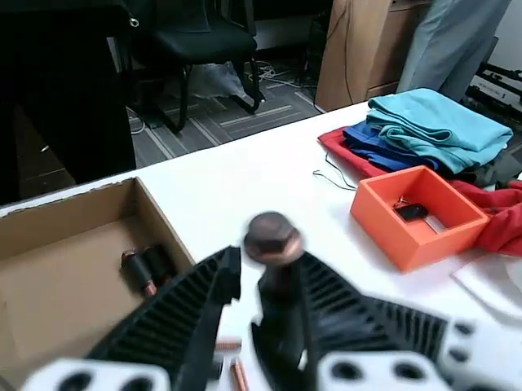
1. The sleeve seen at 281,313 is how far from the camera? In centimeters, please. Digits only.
13.7
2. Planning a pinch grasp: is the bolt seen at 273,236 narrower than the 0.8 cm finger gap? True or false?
false
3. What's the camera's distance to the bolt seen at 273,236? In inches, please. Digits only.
4.7
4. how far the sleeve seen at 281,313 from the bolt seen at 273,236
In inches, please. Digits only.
1.4
